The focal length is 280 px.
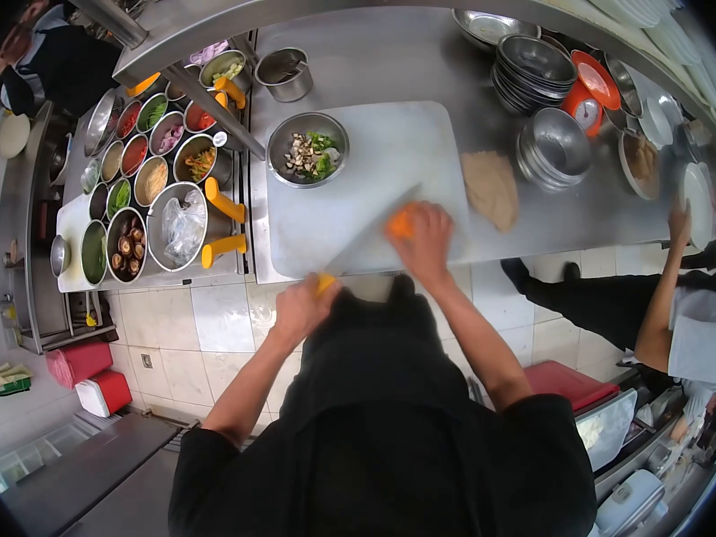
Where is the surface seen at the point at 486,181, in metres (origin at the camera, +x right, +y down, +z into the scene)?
(0.261, -0.176, 0.494)

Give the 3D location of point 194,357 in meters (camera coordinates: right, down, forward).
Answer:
(-1.046, 0.577, 1.468)

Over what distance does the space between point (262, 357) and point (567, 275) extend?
5.355 ft

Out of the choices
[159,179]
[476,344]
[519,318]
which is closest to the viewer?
[476,344]

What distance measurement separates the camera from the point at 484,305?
1337mm

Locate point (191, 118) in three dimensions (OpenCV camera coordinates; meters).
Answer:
(-0.383, -0.347, 0.480)

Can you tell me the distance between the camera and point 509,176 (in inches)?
19.73

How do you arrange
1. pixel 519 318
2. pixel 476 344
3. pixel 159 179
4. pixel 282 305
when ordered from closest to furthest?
pixel 476 344 → pixel 282 305 → pixel 159 179 → pixel 519 318

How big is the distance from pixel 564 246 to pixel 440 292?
0.38 m

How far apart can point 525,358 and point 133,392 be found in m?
2.81

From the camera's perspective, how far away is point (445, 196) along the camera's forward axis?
509 millimetres

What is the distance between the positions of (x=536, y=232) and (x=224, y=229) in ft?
2.25

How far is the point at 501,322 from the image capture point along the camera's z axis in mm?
1317

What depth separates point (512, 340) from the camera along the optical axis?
52.07 inches

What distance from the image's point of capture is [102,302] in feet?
4.52

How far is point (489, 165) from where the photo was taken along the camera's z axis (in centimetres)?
49.6

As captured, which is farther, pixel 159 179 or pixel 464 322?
pixel 159 179

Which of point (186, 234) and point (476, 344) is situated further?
point (186, 234)

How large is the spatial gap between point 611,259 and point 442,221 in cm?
176.2

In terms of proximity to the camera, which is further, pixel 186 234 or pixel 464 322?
pixel 186 234

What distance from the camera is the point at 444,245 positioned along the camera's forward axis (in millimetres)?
461

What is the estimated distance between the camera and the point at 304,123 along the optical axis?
505mm

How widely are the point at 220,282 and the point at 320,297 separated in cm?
118.9
